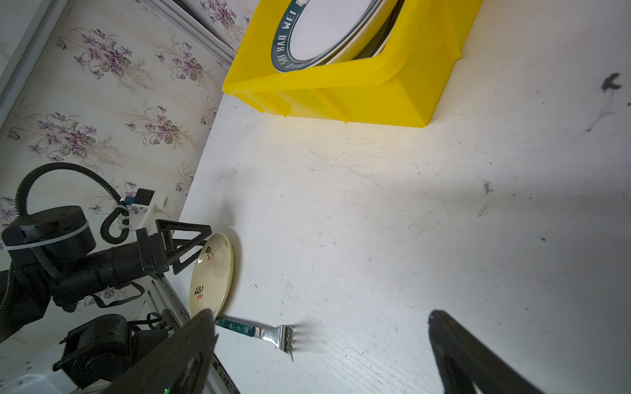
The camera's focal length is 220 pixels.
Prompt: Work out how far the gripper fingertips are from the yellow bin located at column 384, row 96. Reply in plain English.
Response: The yellow bin located at column 384, row 96 is located 167 mm from the end effector's fingertips.

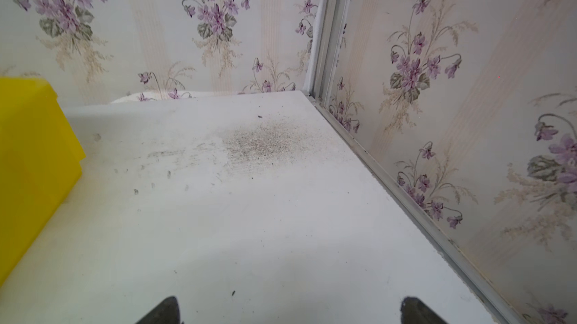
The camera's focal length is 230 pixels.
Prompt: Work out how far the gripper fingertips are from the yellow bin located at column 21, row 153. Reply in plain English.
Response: The yellow bin located at column 21, row 153 is located 243 mm from the end effector's fingertips.

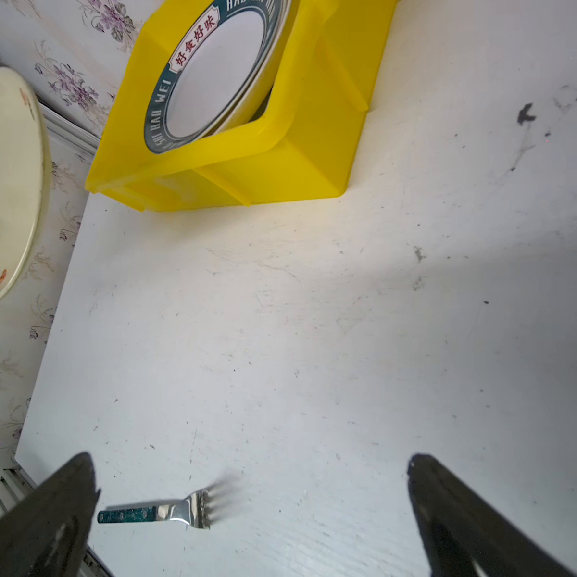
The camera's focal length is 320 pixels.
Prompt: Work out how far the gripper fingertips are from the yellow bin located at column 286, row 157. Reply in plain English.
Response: The yellow bin located at column 286, row 157 is located 175 mm from the end effector's fingertips.

